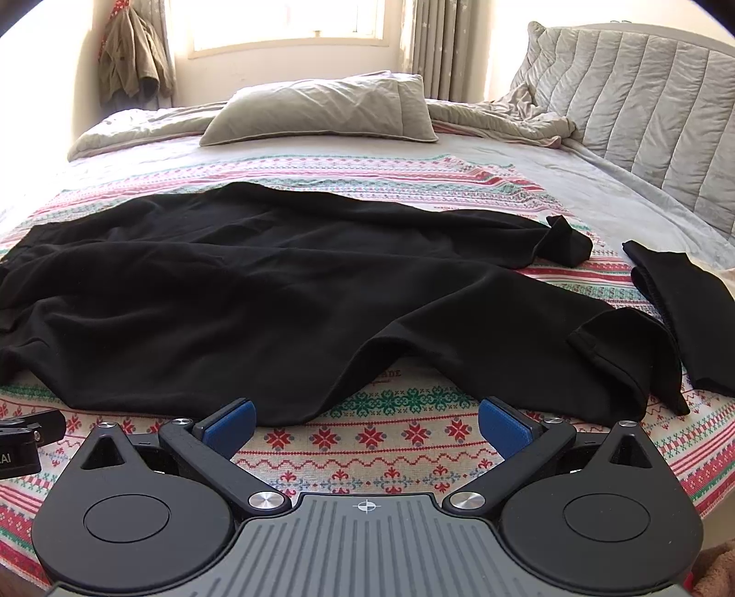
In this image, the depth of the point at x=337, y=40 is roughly 71.9 in.
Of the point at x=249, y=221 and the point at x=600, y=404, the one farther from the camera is the point at x=249, y=221.
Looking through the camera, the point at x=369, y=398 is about 8.5 in away.
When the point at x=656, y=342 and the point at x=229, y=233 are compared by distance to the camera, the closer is the point at x=656, y=342.
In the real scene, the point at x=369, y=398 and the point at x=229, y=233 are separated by 10.3 in, point to point.
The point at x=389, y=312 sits 10.7 in from the camera.
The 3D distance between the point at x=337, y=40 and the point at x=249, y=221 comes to 92.3 in.
